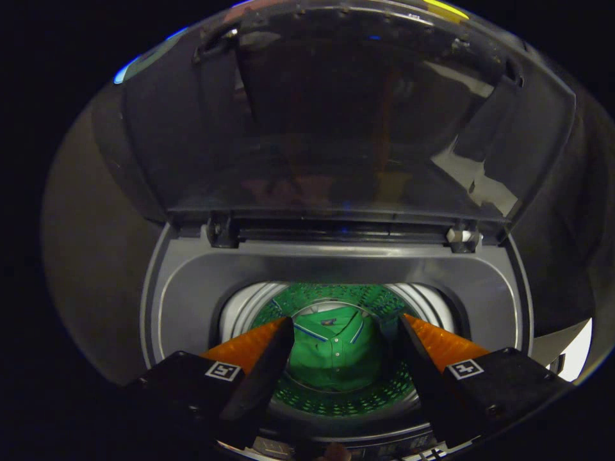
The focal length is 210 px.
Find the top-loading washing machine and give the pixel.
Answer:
(189,301)

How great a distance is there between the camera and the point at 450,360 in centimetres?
6.7

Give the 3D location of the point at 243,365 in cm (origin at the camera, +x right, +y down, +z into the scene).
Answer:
(-3.7, 7.8, 8.3)

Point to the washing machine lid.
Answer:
(342, 121)

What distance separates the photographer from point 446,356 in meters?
0.072

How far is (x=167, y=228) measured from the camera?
203mm

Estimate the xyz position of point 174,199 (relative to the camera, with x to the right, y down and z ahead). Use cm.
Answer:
(-13.6, -3.7, 17.9)

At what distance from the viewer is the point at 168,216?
0.199 m

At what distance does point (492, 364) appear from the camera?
1.74 inches

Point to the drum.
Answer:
(342,400)

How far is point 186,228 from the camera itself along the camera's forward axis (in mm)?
210

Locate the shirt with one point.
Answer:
(333, 349)

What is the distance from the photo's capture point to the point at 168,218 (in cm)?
20.2

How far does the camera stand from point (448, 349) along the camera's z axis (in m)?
0.078
